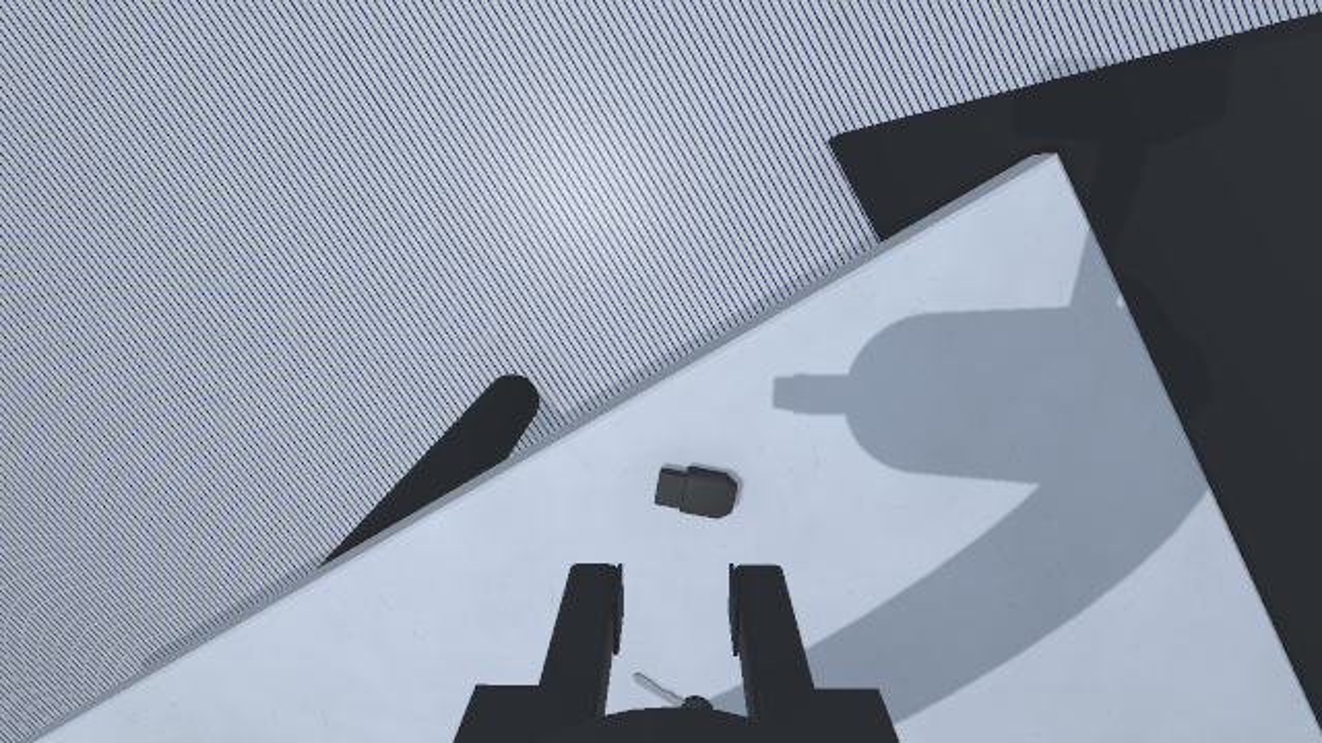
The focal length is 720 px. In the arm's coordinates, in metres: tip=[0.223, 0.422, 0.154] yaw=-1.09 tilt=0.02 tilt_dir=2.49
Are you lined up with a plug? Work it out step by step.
Plug: pixel (697, 492)
Spot straight below the gripper: (683, 386)
Error right in the picture ≈ 0.008 m
Error up in the picture ≈ -0.050 m
Picture right, in the arm's axes = (cos(yaw), sin(yaw)) = (cos(-1.09), sin(-1.09)) = (0.462, -0.887)
Picture up, in the arm's axes = (-sin(yaw), cos(yaw)) = (0.887, 0.462)
Move = error right × picture right + error up × picture up = 0.008 × (0.462, -0.887) + (-0.050) × (0.887, 0.462) = (-0.041, -0.030) m
New position = tip + move = (0.223, 0.422) + (-0.041, -0.030) = (0.182, 0.392) m
Length of the move = √((-0.041)² + (-0.030)²) = 0.051 m
Lined up (within 0.02 m)? 0.051 ≥ 0.02, so no
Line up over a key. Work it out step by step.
Key: pixel (672, 696)
Spot straight below the gripper: (683, 386)
Error right in the picture ≈ -0.007 m
Error up in the picture ≈ -0.179 m
Picture right, in the arm's axes = (cos(yaw), sin(yaw)) = (cos(-1.09), sin(-1.09)) = (0.462, -0.887)
Picture up, in the arm's axes = (-sin(yaw), cos(yaw)) = (0.887, 0.462)
Move = error right × picture right + error up × picture up = -0.007 × (0.462, -0.887) + (-0.179) × (0.887, 0.462) = (-0.162, -0.076) m
New position = tip + move = (0.223, 0.422) + (-0.162, -0.076) = (0.061, 0.346) m
Length of the move = √((-0.162)² + (-0.076)²) = 0.179 m
Lined up already (within 0.02 m)? 0.179 ≥ 0.02, so no
